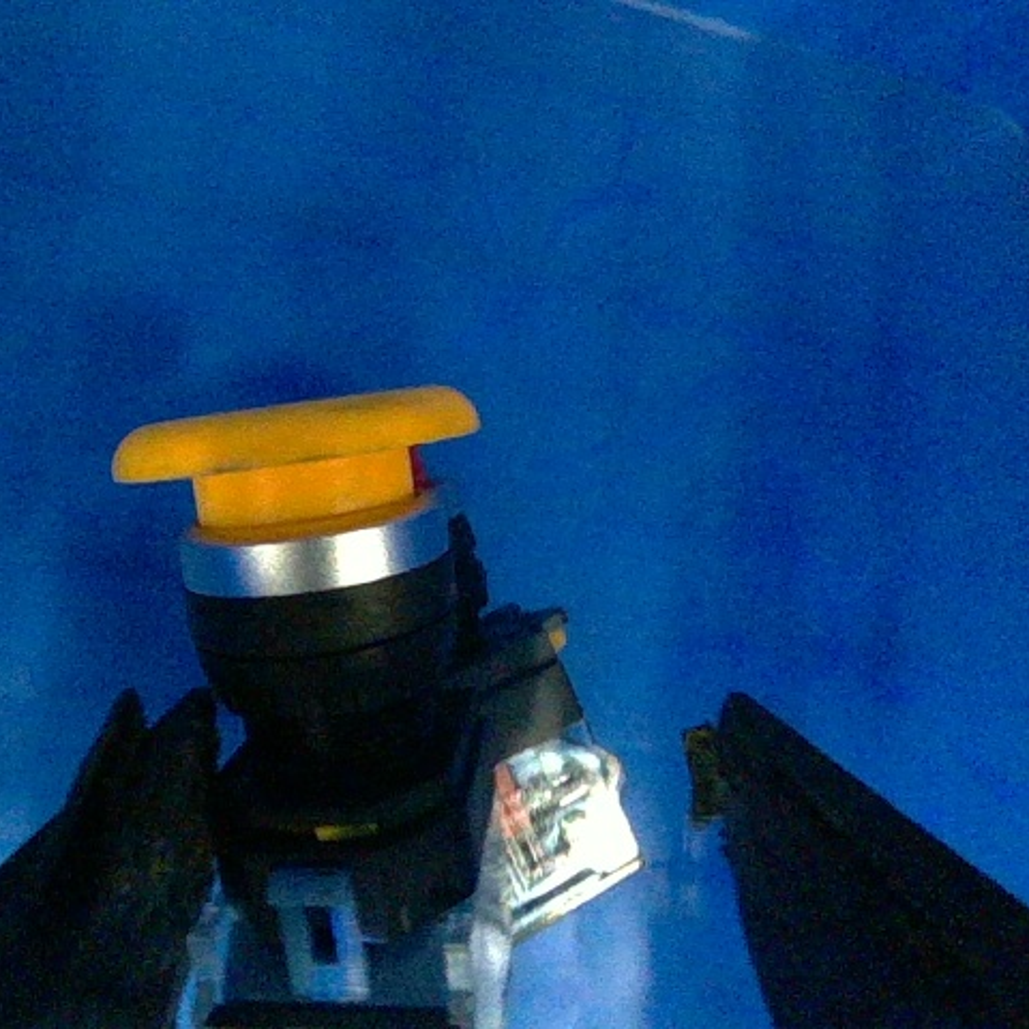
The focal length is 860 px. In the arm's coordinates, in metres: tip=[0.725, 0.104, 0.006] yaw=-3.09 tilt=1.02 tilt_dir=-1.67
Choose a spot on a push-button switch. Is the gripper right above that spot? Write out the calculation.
Push-button switch: at (322, 622)
Going straight down, the gripper lands at: (462, 718)
Offset right in the image ≈ -0.019 m
Offset up in the image ≈ 0.006 m
Image right, in the arm's axes = (cos(yaw), sin(yaw)) = (cos(-3.09), sin(-3.09)) = (-0.999, -0.052)
Image up, in the arm's axes = (-sin(yaw), cos(yaw)) = (0.052, -0.999)
Move = offset right × image right + offset up × image up = -0.019 × (-0.999, -0.052) + 0.006 × (0.052, -0.999) = (0.019, -0.005) m
Goal = tip + move = (0.725, 0.104) + (0.019, -0.005) = (0.744, 0.099) m
Length of the move = √(0.019² + (-0.005)²) = 0.01965 m
Lined up (within 0.02 m)? 0.01965 < 0.02, so yes
